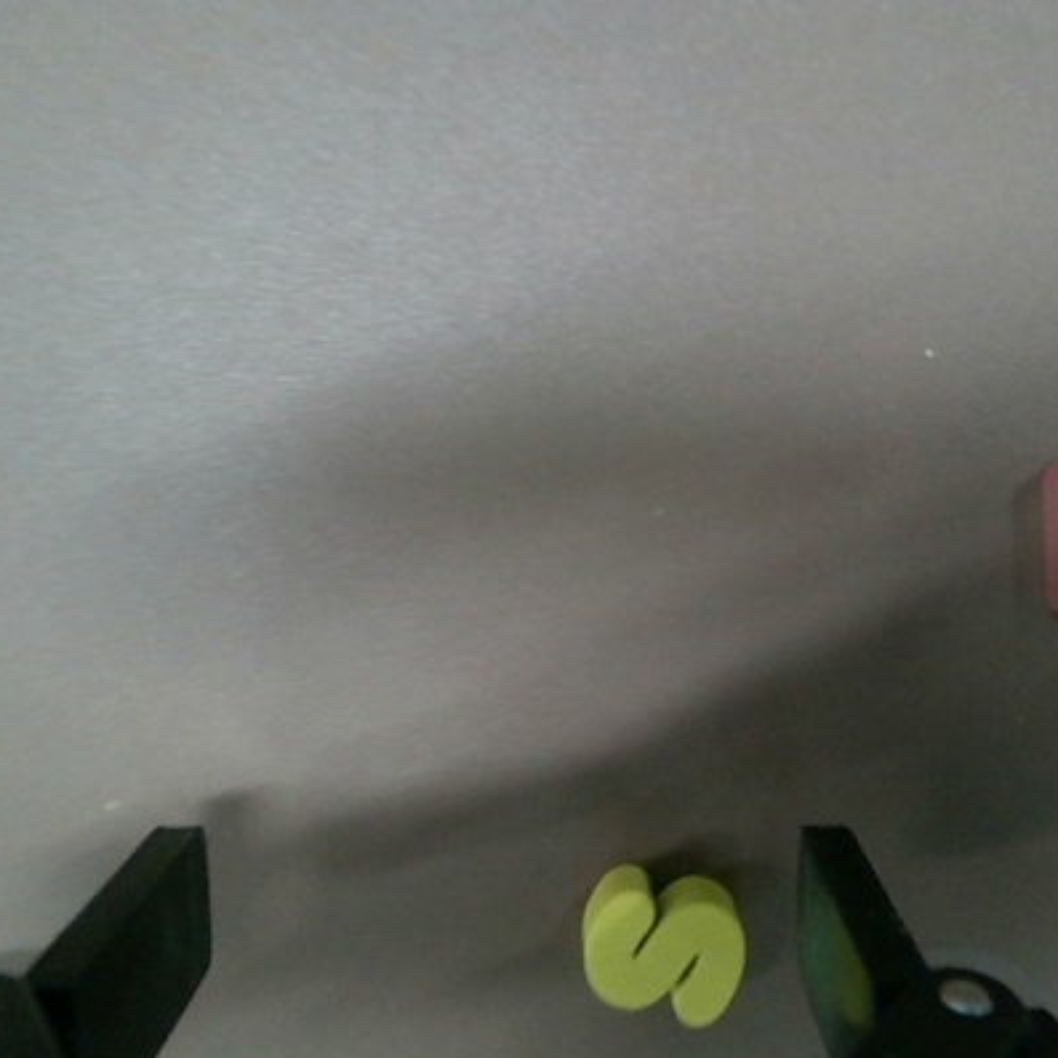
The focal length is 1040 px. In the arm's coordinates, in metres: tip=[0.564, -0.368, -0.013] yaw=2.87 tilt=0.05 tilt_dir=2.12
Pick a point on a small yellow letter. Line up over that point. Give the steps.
Small yellow letter: at (678, 942)
Where the gripper would land: (505, 849)
Offset right in the picture ~ 0.026 m
Offset up in the picture ~ -0.011 m
Picture right, in the arm's axes = (cos(yaw), sin(yaw)) = (cos(2.87), sin(2.87)) = (-0.963, 0.268)
Picture up, in the arm's axes = (-sin(yaw), cos(yaw)) = (-0.268, -0.963)
Move = offset right * picture right + offset up * picture up = 0.026 * (-0.963, 0.268) + (-0.011) * (-0.268, -0.963) = (-0.022, 0.018) m
New position = tip + move = (0.564, -0.368) + (-0.022, 0.018) = (0.542, -0.350) m
Length of the move = sqrt((-0.022)**2 + 0.018**2) = 0.028 m
Lined up already (within 0.02 m)? 0.028 >= 0.02, so no
